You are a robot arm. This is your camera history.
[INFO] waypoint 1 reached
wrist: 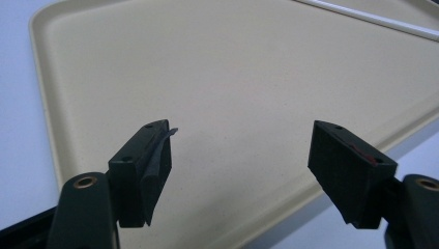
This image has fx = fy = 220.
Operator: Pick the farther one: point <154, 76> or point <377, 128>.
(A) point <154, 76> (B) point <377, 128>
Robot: (A)
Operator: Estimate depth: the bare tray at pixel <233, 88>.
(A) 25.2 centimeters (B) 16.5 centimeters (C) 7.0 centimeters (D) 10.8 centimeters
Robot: (A)
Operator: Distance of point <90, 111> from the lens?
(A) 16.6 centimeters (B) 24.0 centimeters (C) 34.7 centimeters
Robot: (B)
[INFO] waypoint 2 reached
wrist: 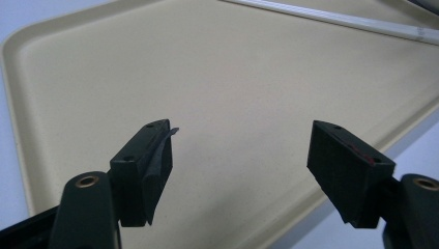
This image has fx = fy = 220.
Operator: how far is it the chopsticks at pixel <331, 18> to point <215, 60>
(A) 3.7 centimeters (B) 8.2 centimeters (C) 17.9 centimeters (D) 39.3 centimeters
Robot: (C)
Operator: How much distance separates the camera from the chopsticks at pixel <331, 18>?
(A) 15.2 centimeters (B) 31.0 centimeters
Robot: (B)
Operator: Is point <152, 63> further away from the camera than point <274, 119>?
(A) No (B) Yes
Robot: (B)
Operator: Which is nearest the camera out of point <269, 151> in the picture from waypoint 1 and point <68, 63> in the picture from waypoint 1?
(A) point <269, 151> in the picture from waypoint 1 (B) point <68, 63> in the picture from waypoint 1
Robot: (A)
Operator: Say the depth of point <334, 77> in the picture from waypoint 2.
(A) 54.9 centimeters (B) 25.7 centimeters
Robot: (B)
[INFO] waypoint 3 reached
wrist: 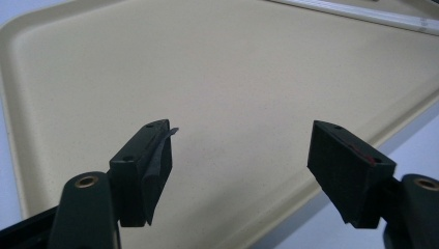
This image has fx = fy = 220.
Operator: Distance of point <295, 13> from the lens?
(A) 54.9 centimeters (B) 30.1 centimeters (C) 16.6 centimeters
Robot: (B)
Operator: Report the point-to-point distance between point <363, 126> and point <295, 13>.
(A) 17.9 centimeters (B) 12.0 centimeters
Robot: (A)
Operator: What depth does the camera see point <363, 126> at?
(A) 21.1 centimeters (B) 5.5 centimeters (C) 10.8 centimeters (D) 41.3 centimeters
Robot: (A)
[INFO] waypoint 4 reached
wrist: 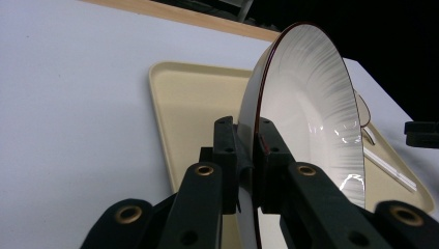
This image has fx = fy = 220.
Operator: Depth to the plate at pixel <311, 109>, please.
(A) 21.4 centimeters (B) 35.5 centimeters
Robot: (A)
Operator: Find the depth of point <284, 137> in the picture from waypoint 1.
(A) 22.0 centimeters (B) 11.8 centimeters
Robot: (A)
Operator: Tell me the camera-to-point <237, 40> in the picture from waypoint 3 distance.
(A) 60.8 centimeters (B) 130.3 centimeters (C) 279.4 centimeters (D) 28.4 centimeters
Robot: (D)
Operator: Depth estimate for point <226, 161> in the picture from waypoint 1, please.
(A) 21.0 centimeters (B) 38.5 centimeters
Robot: (A)
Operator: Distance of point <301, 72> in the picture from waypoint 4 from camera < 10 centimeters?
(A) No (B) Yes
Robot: (A)
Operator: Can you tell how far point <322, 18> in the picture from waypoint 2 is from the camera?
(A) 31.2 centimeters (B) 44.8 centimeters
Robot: (A)
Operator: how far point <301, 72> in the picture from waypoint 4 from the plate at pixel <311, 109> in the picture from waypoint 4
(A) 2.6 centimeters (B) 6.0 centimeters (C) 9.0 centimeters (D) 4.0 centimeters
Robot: (D)
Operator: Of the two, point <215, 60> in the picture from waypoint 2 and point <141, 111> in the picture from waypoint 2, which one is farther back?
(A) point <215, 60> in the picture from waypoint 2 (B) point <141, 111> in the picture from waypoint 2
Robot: (A)
